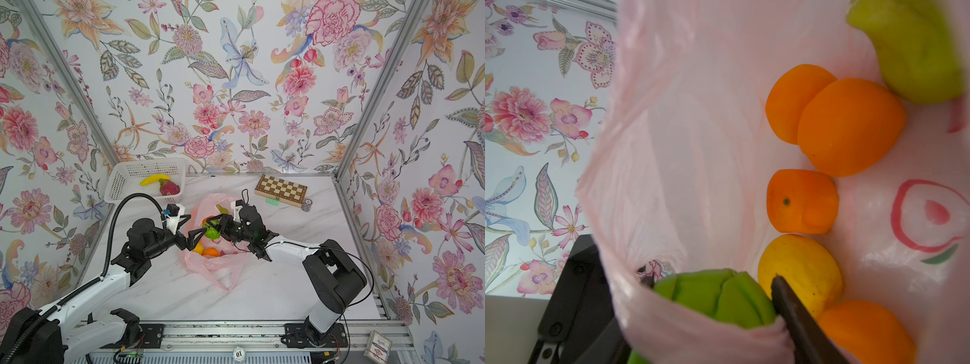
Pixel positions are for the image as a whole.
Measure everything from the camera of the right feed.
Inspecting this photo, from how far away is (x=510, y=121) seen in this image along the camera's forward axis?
0.464 metres

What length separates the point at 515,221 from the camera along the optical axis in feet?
1.581

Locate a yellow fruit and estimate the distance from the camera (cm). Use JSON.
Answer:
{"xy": [798, 267], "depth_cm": 19.5}

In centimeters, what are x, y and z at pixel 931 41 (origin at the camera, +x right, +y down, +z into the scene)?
(11.2, -7.2, 11.8)

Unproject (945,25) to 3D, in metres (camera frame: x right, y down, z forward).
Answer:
(0.115, -0.077, 0.115)

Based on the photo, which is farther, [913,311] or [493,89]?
[493,89]

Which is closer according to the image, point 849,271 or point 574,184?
point 849,271

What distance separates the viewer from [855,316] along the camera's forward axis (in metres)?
0.163

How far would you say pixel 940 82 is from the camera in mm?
130

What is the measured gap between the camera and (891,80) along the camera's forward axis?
15.0 cm

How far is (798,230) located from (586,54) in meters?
0.677

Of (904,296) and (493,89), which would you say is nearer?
(904,296)

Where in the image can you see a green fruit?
[711,299]

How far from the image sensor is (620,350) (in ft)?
0.218

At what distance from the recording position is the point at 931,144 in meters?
0.157

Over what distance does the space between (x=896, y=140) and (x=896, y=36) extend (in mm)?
78

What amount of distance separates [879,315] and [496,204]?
2.458 ft

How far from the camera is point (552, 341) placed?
0.448ft

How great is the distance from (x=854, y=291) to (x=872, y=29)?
0.653ft
